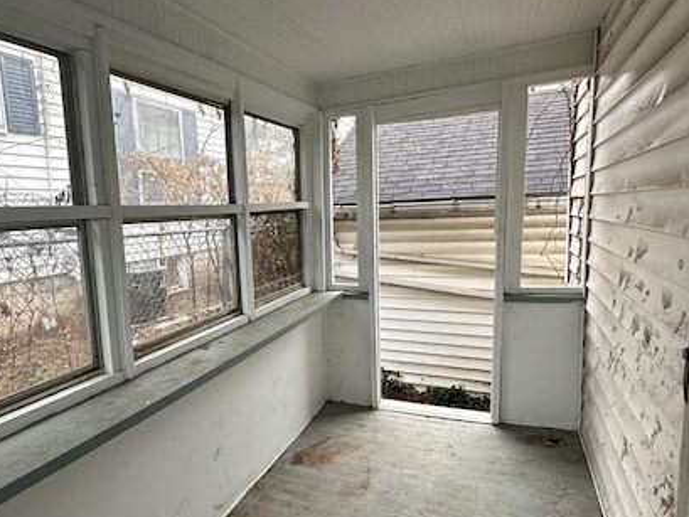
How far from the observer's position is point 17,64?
126 centimetres

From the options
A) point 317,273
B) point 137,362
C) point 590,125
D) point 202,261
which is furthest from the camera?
point 317,273

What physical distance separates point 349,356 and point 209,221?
5.55 feet

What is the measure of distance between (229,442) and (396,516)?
916 mm

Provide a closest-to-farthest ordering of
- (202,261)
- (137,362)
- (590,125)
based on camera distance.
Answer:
(137,362) < (202,261) < (590,125)

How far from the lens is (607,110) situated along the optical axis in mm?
2185

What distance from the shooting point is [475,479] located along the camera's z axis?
2416 mm

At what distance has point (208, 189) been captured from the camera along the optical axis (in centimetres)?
212

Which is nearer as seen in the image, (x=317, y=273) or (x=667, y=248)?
(x=667, y=248)

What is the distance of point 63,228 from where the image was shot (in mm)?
1396

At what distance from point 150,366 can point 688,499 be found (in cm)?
180

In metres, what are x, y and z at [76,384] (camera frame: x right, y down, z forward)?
(-0.97, 0.46, 1.43)

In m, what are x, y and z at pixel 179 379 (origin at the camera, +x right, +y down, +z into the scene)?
(-0.67, 0.49, 1.62)

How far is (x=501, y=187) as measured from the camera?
2.78 m

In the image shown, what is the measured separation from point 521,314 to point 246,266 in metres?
1.83

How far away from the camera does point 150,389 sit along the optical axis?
1.53m

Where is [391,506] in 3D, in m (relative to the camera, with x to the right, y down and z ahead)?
(0.23, 1.28, 2.19)

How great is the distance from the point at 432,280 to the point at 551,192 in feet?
4.06

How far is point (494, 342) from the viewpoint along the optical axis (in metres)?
2.97

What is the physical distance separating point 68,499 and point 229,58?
2052 millimetres

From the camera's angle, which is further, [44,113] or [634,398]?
[634,398]

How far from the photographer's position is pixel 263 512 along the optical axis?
212cm

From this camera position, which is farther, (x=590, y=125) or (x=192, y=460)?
(x=590, y=125)
